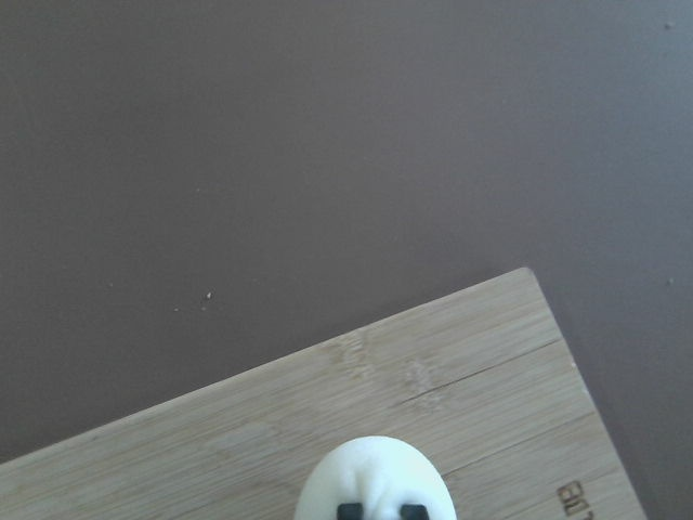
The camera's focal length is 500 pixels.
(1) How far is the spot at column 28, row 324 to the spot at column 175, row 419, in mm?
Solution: about 85 mm
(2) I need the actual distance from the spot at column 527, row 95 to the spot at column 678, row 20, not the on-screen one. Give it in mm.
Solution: about 103 mm
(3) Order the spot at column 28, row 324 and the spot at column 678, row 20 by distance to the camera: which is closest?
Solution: the spot at column 28, row 324
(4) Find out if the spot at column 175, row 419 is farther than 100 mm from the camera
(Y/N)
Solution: Y
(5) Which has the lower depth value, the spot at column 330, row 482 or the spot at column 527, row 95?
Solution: the spot at column 330, row 482
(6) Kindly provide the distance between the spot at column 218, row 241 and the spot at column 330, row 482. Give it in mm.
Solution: about 121 mm
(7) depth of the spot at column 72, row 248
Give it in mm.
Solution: about 235 mm
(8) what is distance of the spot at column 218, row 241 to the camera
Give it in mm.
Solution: about 238 mm
